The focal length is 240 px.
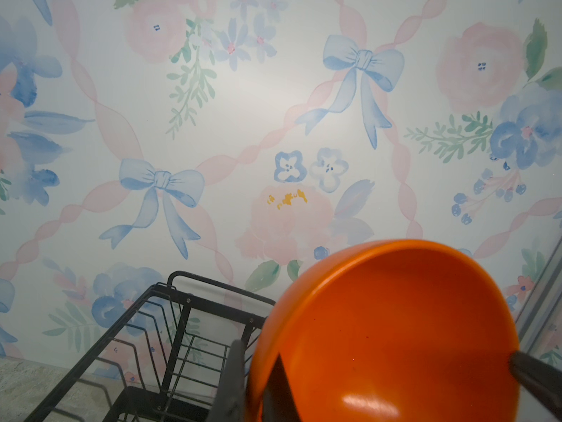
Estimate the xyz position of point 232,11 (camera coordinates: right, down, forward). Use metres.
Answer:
(-0.079, -0.294, 0.378)

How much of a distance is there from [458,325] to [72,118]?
1.671 ft

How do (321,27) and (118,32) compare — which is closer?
(118,32)

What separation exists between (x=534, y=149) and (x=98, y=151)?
2.601 feet

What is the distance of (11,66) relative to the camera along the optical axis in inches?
12.48

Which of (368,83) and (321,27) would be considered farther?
(368,83)

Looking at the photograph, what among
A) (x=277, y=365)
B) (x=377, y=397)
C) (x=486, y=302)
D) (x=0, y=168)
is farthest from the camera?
(x=0, y=168)

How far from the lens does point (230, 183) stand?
42.2 cm

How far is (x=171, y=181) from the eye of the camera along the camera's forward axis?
39.9 cm

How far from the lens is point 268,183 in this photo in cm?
43.6

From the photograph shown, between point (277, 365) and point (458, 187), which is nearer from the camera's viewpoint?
point (277, 365)

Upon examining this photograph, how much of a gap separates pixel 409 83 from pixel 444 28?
0.311ft

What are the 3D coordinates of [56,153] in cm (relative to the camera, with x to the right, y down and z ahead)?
(-36.9, -8.9, 35.0)

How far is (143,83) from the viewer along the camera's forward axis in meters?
0.36

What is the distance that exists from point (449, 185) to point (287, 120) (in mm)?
337

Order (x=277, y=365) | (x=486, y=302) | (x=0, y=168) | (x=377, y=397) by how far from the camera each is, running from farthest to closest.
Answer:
(x=0, y=168) > (x=377, y=397) > (x=486, y=302) > (x=277, y=365)

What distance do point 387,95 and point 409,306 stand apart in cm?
42.7

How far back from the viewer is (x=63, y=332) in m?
0.40

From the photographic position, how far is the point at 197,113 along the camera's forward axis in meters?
0.39

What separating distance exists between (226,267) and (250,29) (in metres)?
0.38

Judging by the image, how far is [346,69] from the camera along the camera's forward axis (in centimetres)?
43.2

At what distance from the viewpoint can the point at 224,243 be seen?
0.44m

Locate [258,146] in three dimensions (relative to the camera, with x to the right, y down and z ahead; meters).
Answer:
(-0.043, -0.106, 0.422)
